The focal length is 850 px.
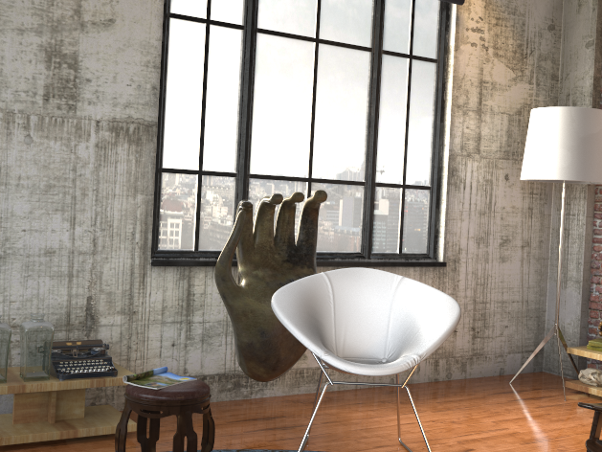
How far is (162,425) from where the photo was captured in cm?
522

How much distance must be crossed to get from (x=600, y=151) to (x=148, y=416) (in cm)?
413

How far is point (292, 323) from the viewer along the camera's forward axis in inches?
180

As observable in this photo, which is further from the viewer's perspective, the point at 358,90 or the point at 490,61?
the point at 490,61

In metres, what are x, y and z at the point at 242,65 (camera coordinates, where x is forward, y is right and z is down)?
(5.96, -0.41, -1.13)

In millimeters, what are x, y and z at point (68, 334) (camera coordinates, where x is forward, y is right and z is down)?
(5321, -1445, 674)

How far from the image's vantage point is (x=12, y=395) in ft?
17.0

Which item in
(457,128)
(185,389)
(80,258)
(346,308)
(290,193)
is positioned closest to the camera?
(185,389)

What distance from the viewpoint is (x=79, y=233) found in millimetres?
5320

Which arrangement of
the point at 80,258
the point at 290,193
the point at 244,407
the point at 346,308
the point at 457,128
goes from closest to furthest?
the point at 346,308, the point at 80,258, the point at 244,407, the point at 290,193, the point at 457,128

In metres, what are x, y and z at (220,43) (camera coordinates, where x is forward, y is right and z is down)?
(5.87, -0.56, -1.26)

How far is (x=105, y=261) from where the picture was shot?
5418 mm

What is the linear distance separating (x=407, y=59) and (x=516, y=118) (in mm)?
1200

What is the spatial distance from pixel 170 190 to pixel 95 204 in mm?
569

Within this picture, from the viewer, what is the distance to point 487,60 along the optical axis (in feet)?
23.1

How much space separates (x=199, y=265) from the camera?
18.7 ft

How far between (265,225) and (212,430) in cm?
157

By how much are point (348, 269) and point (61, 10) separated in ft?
7.74

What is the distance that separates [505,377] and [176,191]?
10.9 feet

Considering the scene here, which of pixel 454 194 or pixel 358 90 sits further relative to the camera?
pixel 454 194

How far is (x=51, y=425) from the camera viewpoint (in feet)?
15.8

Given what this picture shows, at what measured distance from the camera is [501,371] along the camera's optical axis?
7298mm

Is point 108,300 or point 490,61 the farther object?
point 490,61
